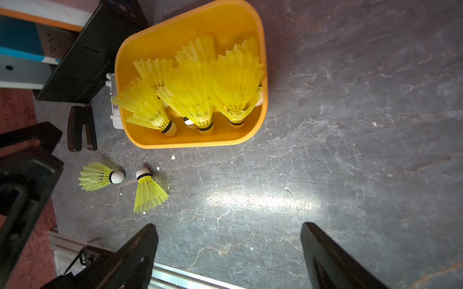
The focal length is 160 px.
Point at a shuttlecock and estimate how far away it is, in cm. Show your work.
Pixel: (98, 176)
Opposite edges: (96, 162), (103, 186)
Size in pixels = √((103 - 96)² + (186 - 162)²) = 25 px
True size ≈ 5.6 cm
Depth = focal length × true size / size in pixels = 160 × 5.6 / 25 = 35.8 cm
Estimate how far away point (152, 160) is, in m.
0.35
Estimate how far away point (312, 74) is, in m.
0.23
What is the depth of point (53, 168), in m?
0.08
